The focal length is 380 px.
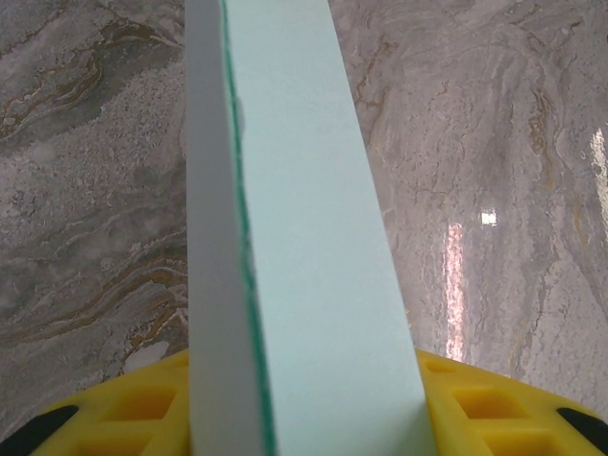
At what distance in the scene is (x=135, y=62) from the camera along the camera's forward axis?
22.9cm

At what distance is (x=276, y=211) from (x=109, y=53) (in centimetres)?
22.1

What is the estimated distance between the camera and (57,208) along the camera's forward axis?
0.194 m

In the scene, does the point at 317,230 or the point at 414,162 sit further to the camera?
the point at 414,162

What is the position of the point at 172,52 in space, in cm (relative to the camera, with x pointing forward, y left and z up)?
(23.5, 8.2, 10.9)

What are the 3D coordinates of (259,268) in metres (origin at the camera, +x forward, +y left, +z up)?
(0.065, 0.008, -0.007)

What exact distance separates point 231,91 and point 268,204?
0.088 ft

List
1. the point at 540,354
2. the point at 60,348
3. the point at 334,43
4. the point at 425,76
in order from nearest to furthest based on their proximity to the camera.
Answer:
the point at 334,43 < the point at 60,348 < the point at 540,354 < the point at 425,76

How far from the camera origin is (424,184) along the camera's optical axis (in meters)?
0.220

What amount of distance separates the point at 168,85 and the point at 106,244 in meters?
0.102

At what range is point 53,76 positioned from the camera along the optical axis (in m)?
0.220

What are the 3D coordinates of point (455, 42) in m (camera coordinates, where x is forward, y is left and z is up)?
(0.261, -0.107, 0.130)

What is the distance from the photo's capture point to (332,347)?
2.48 inches

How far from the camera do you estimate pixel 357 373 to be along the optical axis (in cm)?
6.2

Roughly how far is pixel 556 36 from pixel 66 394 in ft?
1.245

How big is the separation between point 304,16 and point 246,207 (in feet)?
0.193

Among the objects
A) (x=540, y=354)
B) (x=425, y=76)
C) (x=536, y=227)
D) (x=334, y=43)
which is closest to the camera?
(x=334, y=43)

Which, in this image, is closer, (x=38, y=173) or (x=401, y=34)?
(x=38, y=173)

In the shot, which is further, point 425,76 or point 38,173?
point 425,76

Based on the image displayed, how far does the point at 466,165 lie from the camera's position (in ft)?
0.747

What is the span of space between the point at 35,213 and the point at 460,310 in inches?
8.88

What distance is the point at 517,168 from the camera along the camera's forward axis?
23.1 cm

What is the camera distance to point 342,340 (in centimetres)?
6.4
